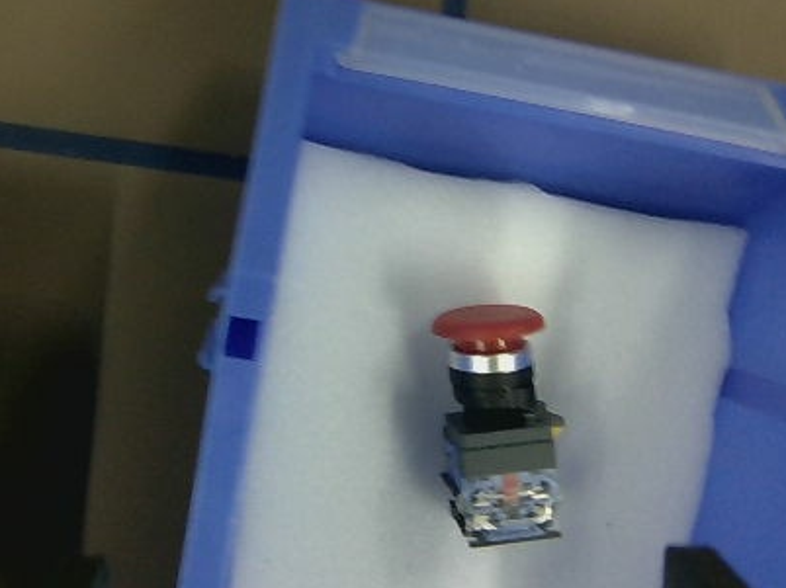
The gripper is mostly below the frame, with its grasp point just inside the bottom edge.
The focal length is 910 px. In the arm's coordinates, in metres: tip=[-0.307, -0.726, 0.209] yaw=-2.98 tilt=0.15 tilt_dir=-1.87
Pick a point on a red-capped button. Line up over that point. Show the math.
Red-capped button: pixel (480, 331)
Where the gripper would land: (315, 414)
Error right in the image ≈ 0.054 m
Error up in the image ≈ 0.032 m
Image right, in the arm's axes = (cos(yaw), sin(yaw)) = (cos(-2.98), sin(-2.98)) = (-0.987, -0.161)
Image up, in the arm's axes = (-sin(yaw), cos(yaw)) = (0.161, -0.987)
Move = error right × image right + error up × image up = 0.054 × (-0.987, -0.161) + 0.032 × (0.161, -0.987) = (-0.048, -0.040) m
Target = tip + move = (-0.307, -0.726) + (-0.048, -0.040) = (-0.355, -0.766) m
Distance to move = √((-0.048)² + (-0.040)²) = 0.062 m
Lined up before the move (within 0.02 m)? 0.062 ≥ 0.02, so no
